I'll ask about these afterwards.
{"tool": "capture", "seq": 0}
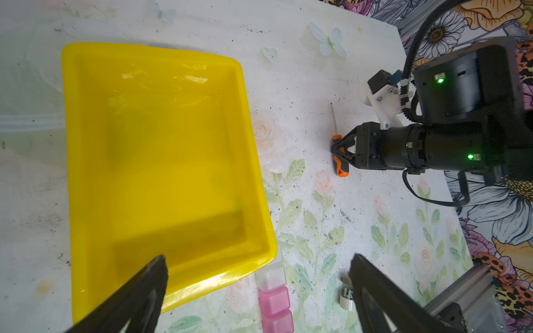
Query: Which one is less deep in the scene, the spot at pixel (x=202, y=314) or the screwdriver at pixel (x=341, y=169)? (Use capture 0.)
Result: Of the two, the spot at pixel (x=202, y=314) and the screwdriver at pixel (x=341, y=169), the one nearest the camera is the spot at pixel (x=202, y=314).
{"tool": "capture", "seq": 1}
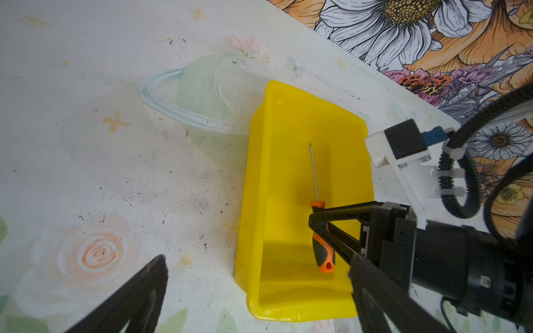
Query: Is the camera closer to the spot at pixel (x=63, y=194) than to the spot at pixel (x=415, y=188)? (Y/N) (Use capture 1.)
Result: N
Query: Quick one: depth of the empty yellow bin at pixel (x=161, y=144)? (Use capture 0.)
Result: The camera is separated from the empty yellow bin at pixel (x=161, y=144) by 0.255 m.
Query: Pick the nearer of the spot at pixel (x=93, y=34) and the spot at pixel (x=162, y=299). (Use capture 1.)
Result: Comparing the spot at pixel (x=93, y=34) and the spot at pixel (x=162, y=299), the smaller distance from the camera belongs to the spot at pixel (x=162, y=299).
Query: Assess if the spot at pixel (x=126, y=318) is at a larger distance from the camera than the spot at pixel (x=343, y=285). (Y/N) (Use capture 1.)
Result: N
